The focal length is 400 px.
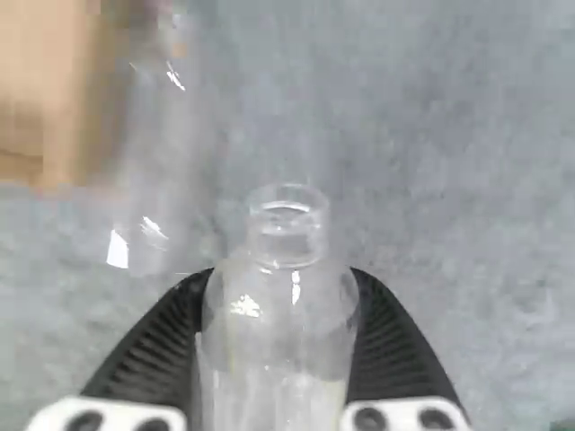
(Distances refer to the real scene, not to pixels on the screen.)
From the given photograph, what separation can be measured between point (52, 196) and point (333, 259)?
0.479ft

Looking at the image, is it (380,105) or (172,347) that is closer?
(172,347)

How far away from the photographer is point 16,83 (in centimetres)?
18.5

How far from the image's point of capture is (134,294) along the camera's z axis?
0.699 ft

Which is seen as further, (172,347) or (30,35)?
(30,35)

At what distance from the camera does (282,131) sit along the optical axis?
206 mm

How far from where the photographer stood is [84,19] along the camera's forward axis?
180 millimetres

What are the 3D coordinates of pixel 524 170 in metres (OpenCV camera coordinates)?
(0.129, -0.026, 0.230)

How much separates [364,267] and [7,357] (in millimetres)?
195

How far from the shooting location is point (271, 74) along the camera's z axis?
0.654 ft

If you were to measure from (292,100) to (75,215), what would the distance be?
0.398 feet

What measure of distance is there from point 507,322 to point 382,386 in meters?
0.20

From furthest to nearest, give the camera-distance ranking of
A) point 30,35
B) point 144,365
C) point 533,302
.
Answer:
1. point 533,302
2. point 30,35
3. point 144,365

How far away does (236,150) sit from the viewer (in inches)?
8.05

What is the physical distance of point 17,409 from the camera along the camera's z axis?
21.6cm

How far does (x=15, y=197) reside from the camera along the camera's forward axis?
19.5cm

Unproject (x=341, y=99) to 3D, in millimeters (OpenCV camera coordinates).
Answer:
(23, -60, 207)

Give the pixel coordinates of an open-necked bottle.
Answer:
(274,306)
